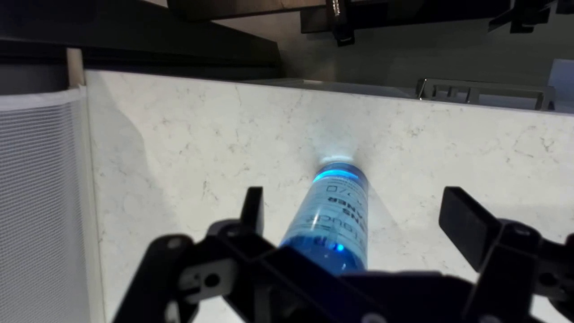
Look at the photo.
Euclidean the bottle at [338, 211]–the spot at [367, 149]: 10.2 cm
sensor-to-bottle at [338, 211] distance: 19.1 cm
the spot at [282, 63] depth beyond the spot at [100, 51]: 89.9 cm
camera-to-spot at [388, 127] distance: 27.0 cm
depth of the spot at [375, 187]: 28.4 cm
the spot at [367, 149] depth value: 27.7 cm
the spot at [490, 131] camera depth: 25.5 cm
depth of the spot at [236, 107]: 29.1 cm
